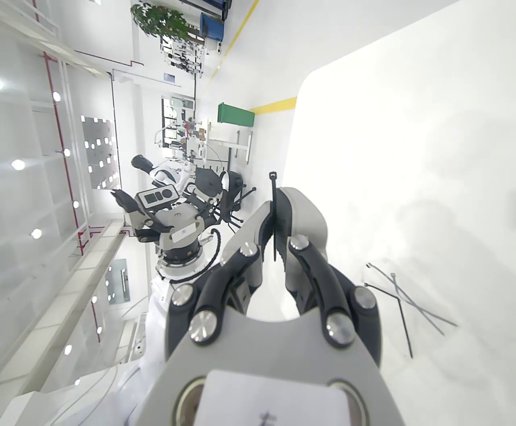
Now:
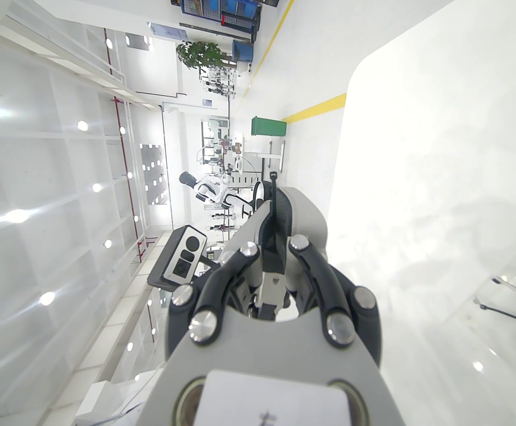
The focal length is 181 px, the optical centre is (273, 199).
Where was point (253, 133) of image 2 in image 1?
[219, 120]
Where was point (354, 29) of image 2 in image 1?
[322, 31]
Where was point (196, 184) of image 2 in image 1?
[153, 170]
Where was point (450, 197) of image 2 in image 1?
[357, 202]
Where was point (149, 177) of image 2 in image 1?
[94, 156]
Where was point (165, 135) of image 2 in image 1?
[116, 109]
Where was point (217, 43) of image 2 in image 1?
[182, 13]
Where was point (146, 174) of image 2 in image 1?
[90, 153]
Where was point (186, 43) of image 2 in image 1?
[144, 5]
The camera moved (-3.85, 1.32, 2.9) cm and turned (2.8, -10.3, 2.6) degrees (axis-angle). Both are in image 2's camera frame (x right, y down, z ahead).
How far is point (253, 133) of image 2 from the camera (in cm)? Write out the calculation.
Same point in image 1: (219, 120)
Lens distortion: small
Corrected for the turn = (219, 120) rotated by (-2.8, 10.3, -2.6) degrees = (251, 135)
Parallax in x = 251 - 253 = -2 px, too small to triangulate
Depth: about 251.5 cm
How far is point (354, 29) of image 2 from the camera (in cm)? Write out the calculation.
Same point in image 1: (322, 31)
Lens distortion: small
Corrected for the turn = (322, 31) rotated by (-2.8, 10.3, -2.6) degrees = (348, 34)
Parallax in x = 348 - 354 = -6 px, too small to triangulate
Depth: about 131.9 cm
